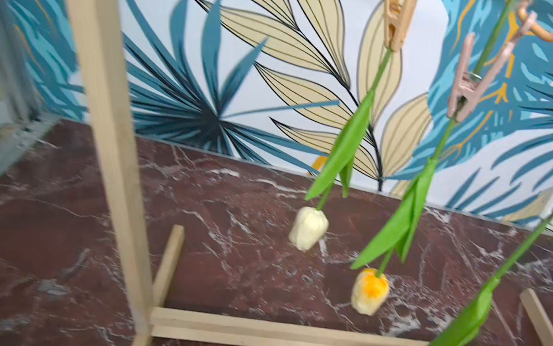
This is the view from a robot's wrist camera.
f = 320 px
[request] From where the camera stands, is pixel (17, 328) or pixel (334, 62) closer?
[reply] pixel (17, 328)
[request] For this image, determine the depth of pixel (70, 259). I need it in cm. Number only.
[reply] 42.7
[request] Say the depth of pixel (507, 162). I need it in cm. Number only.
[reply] 61.7
